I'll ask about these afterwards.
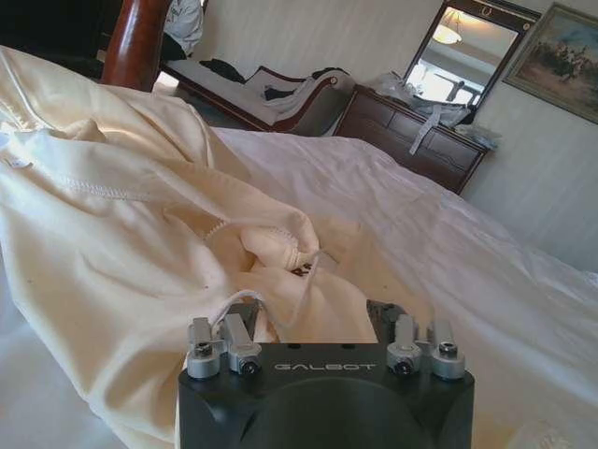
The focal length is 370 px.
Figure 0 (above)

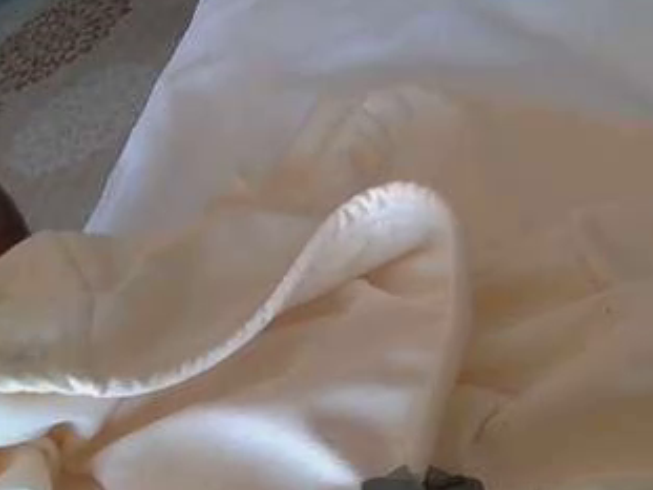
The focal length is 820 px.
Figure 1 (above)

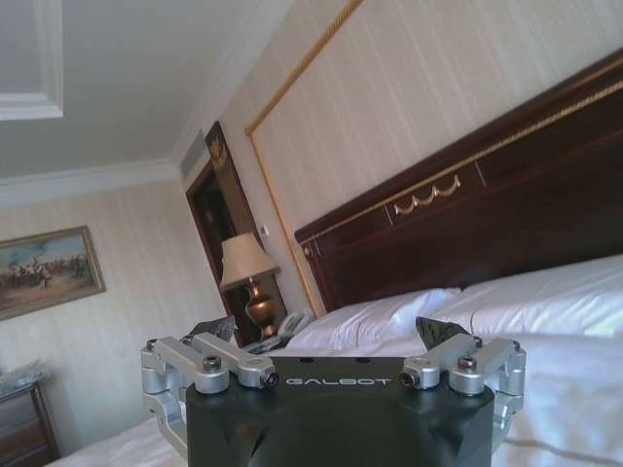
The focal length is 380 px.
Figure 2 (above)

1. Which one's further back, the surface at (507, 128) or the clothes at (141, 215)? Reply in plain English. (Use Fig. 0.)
I'd go with the surface at (507, 128).
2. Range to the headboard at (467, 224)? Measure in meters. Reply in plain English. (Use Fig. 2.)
The headboard at (467, 224) sits about 1.46 m away.
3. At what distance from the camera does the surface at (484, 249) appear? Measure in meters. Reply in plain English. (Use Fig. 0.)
Its depth is about 0.90 m.
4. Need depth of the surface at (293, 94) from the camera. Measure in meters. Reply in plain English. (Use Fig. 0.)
3.08 m, roughly.
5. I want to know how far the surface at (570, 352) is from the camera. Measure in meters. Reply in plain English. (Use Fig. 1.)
Looks like 0.26 m.
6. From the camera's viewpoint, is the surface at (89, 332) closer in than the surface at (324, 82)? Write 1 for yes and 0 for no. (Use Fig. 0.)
1
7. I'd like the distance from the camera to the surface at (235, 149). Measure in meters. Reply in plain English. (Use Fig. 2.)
2.88 m or so.
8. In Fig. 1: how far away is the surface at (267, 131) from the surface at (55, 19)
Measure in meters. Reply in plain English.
Roughly 2.57 m in a straight line.
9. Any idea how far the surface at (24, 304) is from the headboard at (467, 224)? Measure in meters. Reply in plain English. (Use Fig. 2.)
It comes to 3.29 m.
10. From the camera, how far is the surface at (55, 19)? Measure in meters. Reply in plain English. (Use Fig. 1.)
It's roughly 2.81 m from the lens.
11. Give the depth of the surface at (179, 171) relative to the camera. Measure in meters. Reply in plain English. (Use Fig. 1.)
Depth: 0.49 m.
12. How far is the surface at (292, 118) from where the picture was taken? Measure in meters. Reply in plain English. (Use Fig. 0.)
I'd estimate 3.05 m.
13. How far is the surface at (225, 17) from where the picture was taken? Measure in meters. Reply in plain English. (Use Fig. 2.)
It's about 2.27 m away.
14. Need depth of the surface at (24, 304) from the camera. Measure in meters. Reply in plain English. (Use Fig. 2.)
2.99 m or so.
